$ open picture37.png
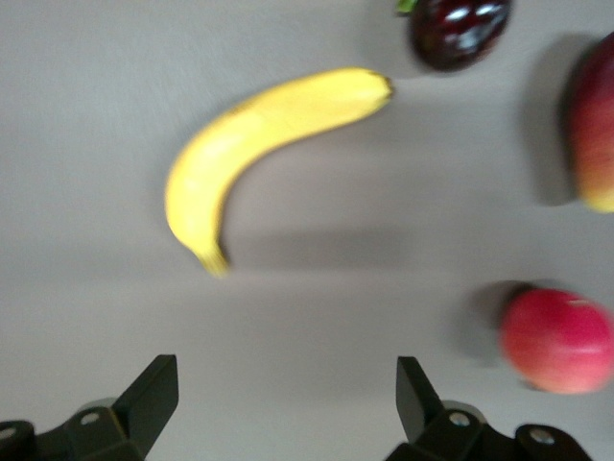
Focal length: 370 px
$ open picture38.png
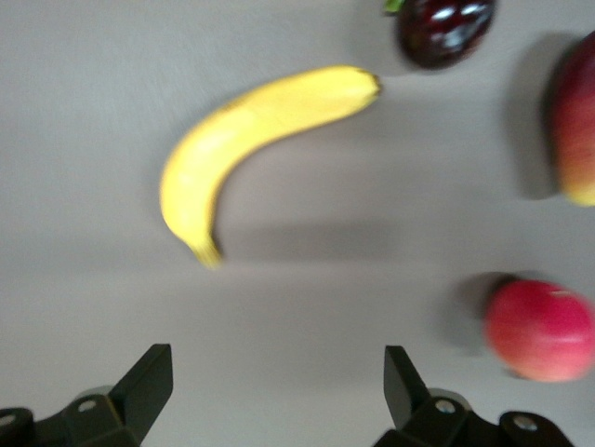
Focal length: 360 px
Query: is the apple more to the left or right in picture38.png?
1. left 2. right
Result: 2
